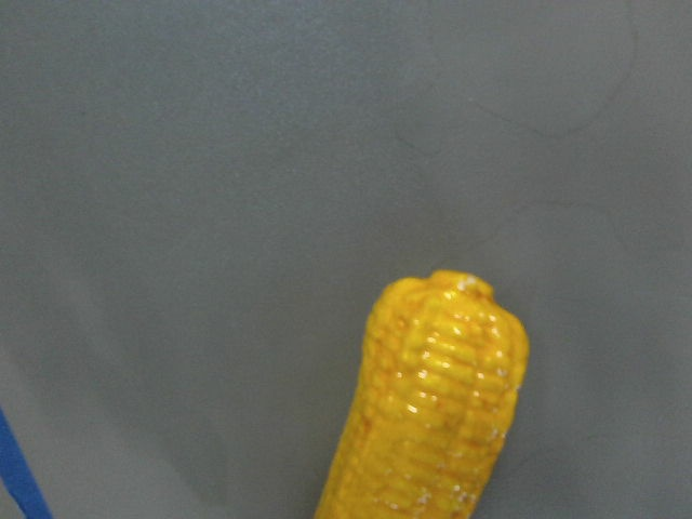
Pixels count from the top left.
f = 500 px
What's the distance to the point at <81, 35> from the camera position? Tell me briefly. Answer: Somewhere near 154 millimetres.
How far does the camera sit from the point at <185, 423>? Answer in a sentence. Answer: The point at <185, 423> sits about 165 millimetres away.
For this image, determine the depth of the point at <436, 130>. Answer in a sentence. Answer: It's about 157 millimetres away.
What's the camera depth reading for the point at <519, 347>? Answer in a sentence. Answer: It's roughly 136 millimetres from the lens.
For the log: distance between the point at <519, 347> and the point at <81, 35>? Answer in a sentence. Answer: They're about 161 millimetres apart.
